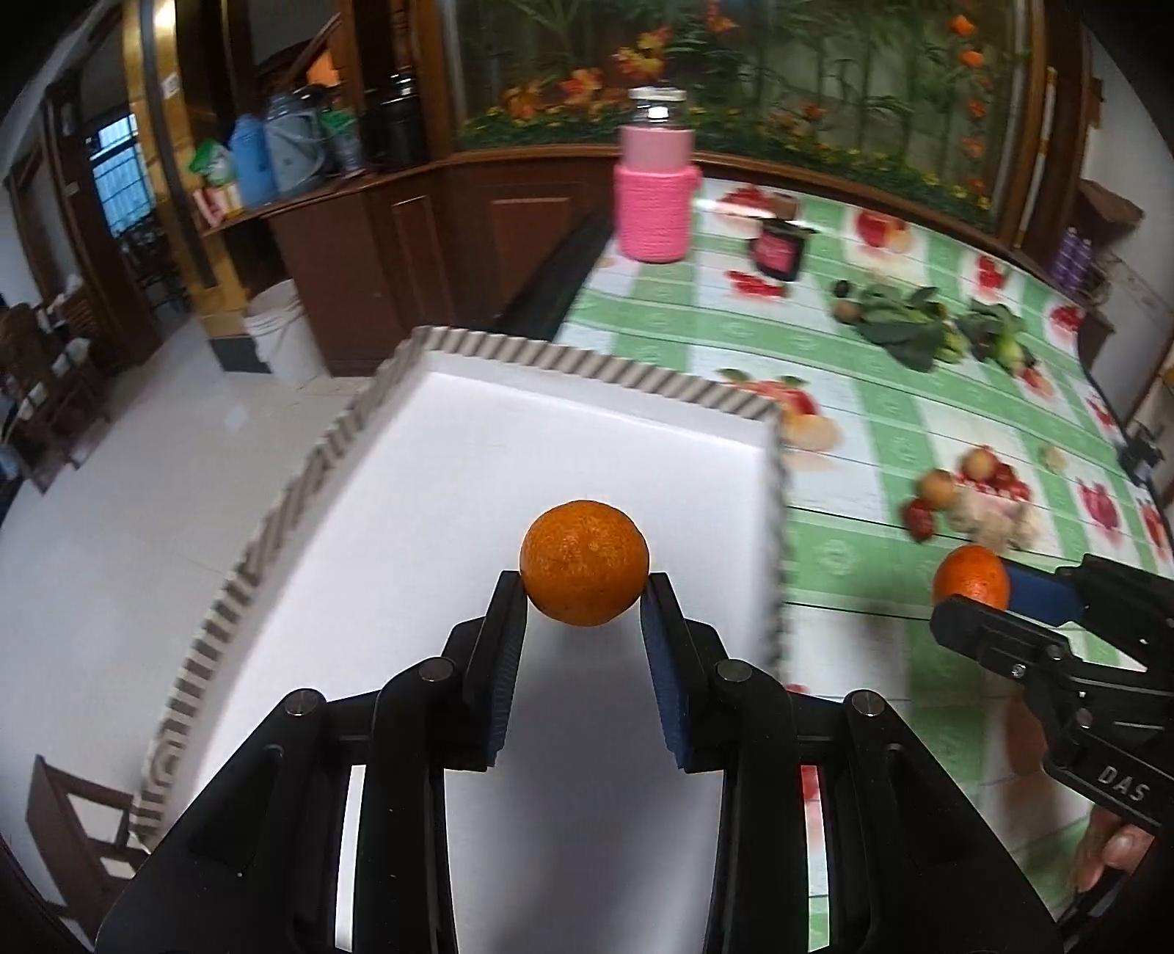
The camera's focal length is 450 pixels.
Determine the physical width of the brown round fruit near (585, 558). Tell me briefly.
32mm wide.

